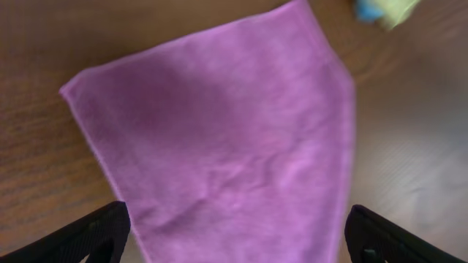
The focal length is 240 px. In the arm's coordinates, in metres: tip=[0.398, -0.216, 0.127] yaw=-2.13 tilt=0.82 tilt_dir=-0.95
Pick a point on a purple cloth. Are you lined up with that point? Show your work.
Purple cloth: pixel (215, 114)
Where the gripper would land if lowered straight down: (179, 208)
Error right in the image ≈ 0.029 m
Error up in the image ≈ 0.093 m
Image right, in the arm's axes = (cos(yaw), sin(yaw)) = (cos(-2.13), sin(-2.13)) = (-0.531, -0.848)
Image up, in the arm's axes = (-sin(yaw), cos(yaw)) = (0.848, -0.531)
Move = error right × image right + error up × image up = 0.029 × (-0.531, -0.848) + 0.093 × (0.848, -0.531) = (0.063, -0.074) m
Target = tip + move = (0.398, -0.216) + (0.063, -0.074) = (0.461, -0.290) m
Distance to move = √(0.063² + (-0.074)²) = 0.097 m
Lined up (within 0.02 m)? 0.097 ≥ 0.02, so no
